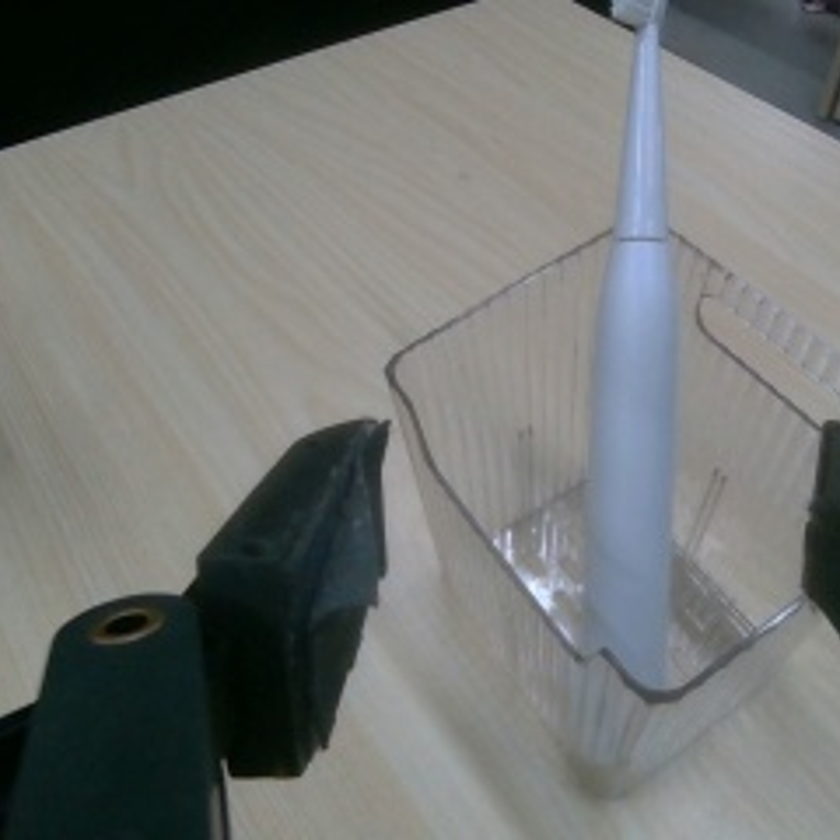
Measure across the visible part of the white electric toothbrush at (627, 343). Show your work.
Actual size ≈ 2.2 cm
Edges: (598, 342), (678, 345)
Size in the image = √((678 − 598)² + (345 − 342)²) = 80 px
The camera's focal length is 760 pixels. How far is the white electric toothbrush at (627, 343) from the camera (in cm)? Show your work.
Depth = focal length × actual size / size in the image = 760 × 2.2 / 80 = 20.9 cm
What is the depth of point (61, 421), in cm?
31.6
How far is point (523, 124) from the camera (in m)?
0.465
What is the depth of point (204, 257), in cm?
38.3
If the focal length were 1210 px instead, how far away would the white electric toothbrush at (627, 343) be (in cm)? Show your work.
Depth = focal length × actual size / size in the image = 1210 × 2.2 / 80 = 33.3 cm
